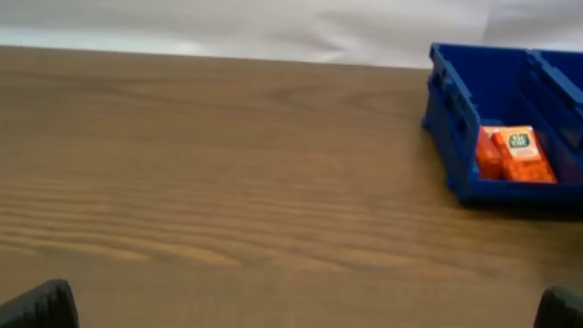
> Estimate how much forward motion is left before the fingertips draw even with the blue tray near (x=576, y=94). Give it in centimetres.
30.2
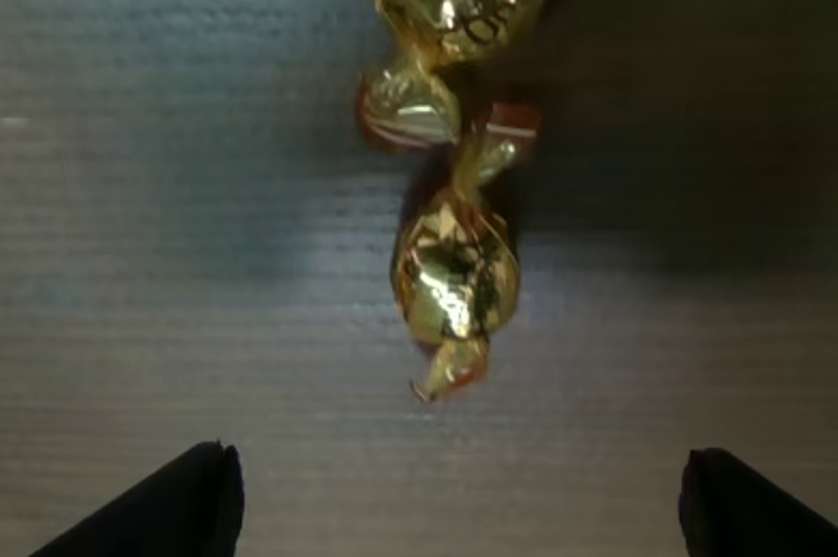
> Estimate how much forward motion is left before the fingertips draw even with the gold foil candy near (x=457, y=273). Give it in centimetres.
2.2
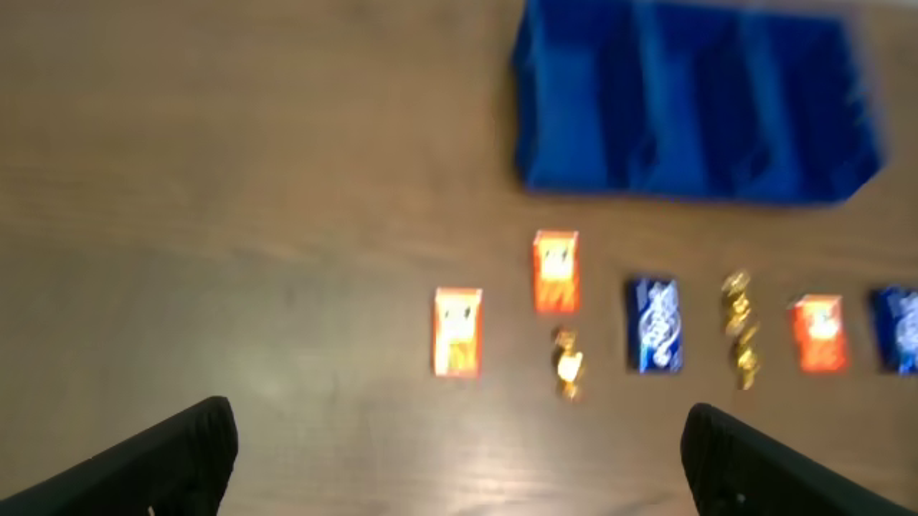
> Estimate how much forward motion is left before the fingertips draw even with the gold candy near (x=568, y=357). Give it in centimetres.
23.6
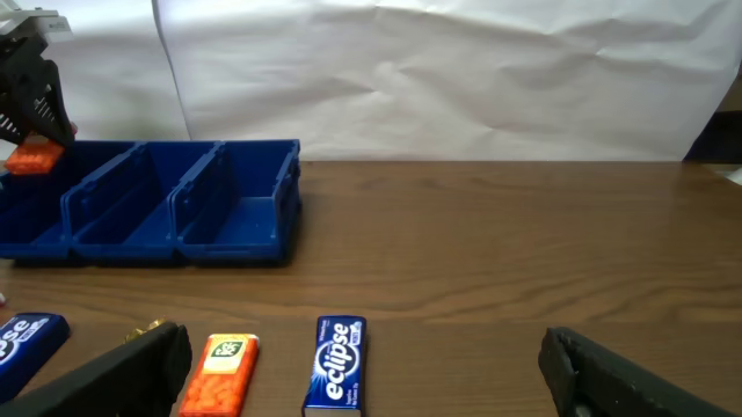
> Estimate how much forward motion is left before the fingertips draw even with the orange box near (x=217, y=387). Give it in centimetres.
9.2
